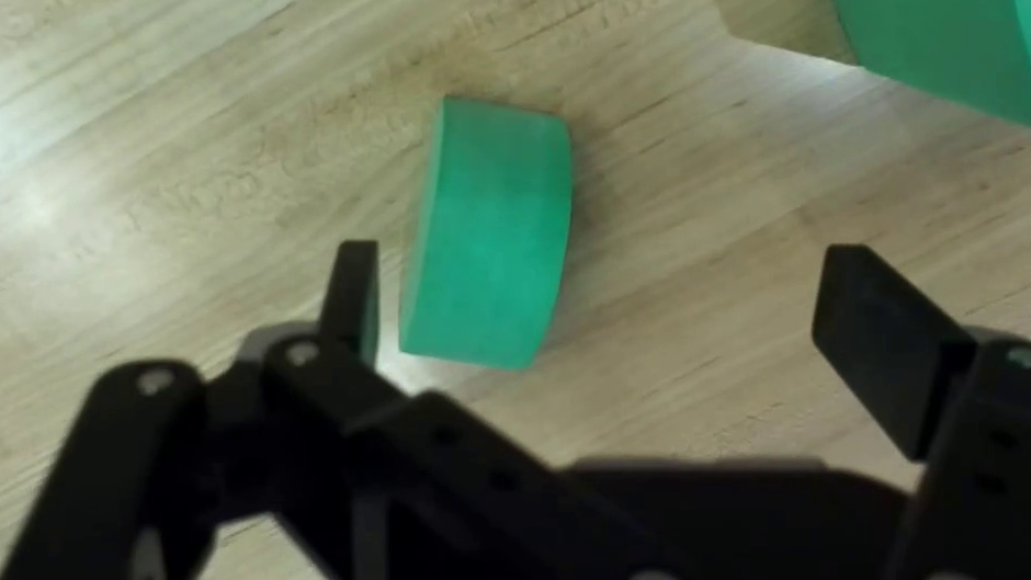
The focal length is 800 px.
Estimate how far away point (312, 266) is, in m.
0.277
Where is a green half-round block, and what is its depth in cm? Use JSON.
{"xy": [488, 229], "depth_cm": 20.6}
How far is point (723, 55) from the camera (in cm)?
24.6
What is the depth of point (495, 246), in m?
0.205
